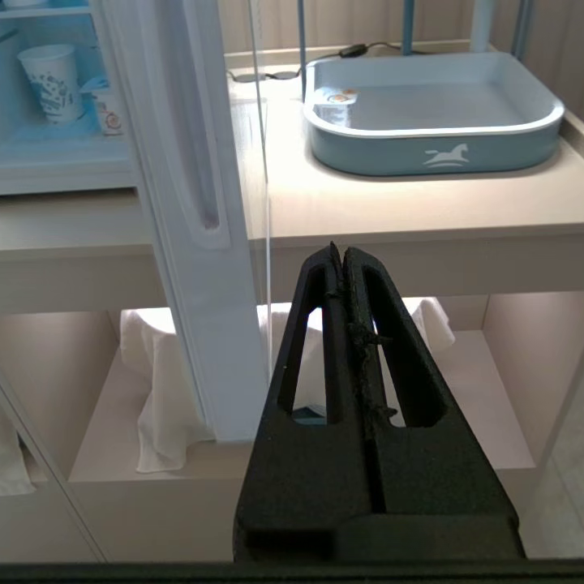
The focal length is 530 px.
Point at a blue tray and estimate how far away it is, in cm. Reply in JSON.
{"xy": [433, 146], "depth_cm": 65.4}
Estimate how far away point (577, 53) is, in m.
1.110
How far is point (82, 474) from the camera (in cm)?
92.7
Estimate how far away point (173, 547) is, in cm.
105.9
